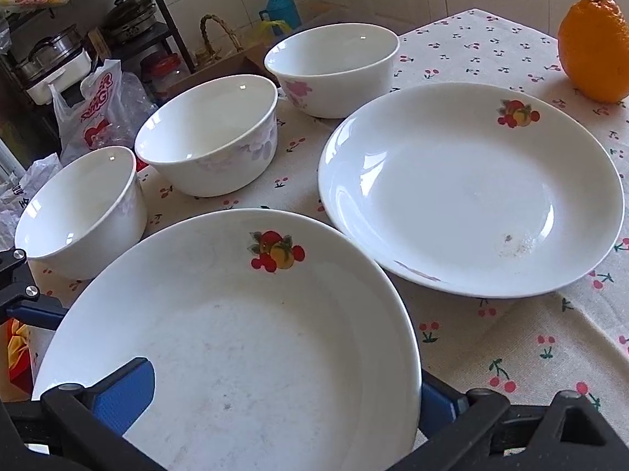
**Do you know how wide the fruit decal at (273, 253) is?**
0.016m.

**Which one is farther, camera-wise: the shallow white bowl at (361, 56) or the fruit decal at (273, 253)?**
The shallow white bowl.

